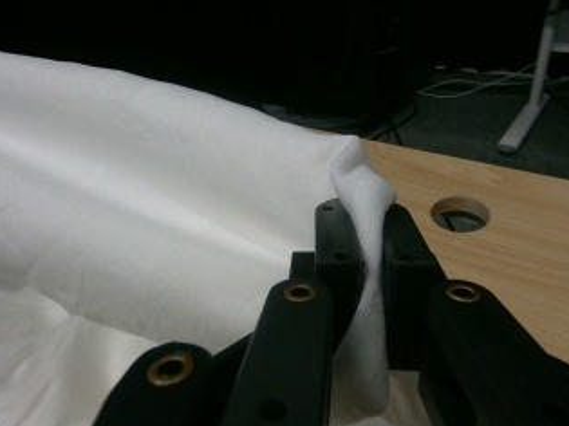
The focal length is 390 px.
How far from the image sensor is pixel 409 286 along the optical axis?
0.246ft

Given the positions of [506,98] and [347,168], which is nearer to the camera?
[347,168]

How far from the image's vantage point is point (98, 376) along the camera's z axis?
269mm

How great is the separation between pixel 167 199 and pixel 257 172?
4.9cm

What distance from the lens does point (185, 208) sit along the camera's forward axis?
6.42 inches

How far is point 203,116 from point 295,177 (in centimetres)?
4.7

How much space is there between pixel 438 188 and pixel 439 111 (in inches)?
63.67

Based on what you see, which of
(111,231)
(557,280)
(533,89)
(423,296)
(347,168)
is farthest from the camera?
(533,89)

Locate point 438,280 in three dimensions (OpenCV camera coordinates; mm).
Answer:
(30, 13, 74)

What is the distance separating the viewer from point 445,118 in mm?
1738

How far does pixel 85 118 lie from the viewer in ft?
0.595

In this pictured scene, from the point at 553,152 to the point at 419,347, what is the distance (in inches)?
63.94

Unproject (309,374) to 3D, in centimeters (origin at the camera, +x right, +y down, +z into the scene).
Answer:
(0.4, 2.2, 5.4)

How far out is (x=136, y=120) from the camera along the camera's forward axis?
16.6 cm

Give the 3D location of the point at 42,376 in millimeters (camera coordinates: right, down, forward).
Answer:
(-156, 106, 267)

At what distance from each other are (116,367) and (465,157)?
1.470 m

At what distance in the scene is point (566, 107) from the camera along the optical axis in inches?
62.52

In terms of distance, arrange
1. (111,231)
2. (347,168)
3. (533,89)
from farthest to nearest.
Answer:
(533,89) → (111,231) → (347,168)

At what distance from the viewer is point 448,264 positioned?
0.293 meters

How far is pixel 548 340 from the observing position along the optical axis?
229mm

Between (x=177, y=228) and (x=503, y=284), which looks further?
(x=503, y=284)

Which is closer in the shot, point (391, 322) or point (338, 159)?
point (391, 322)

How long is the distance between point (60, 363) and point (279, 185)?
0.757ft
